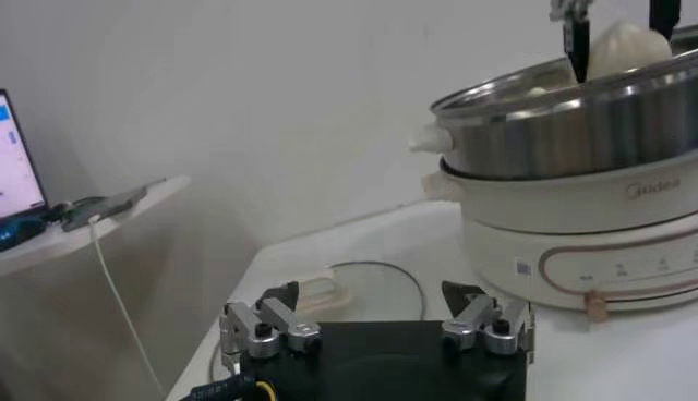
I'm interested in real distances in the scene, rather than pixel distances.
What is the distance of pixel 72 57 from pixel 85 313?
0.62 metres

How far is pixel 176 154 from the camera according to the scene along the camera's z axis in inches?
30.14

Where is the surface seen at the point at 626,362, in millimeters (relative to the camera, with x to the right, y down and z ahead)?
(227, 131, 294)

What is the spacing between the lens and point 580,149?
0.28 metres

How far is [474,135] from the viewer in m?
0.34

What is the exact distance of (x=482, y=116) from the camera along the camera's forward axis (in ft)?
1.06

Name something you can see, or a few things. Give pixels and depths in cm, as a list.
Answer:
- steamer (567, 121): 27.8 cm
- cover (371, 287): 52.2 cm

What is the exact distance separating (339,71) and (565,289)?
0.55m

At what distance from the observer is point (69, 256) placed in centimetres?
86.0

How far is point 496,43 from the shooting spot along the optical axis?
67.4 cm

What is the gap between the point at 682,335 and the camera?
0.30 m

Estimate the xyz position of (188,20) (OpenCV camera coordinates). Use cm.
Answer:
(-31.6, -35.3, 68.3)

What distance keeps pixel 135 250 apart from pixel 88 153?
0.24m

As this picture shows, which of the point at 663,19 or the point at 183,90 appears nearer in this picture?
the point at 663,19

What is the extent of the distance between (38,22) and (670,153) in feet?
3.29

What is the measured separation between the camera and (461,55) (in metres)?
0.68

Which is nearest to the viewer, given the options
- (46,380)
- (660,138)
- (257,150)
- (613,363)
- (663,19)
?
(660,138)

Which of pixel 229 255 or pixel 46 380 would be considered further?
pixel 46 380
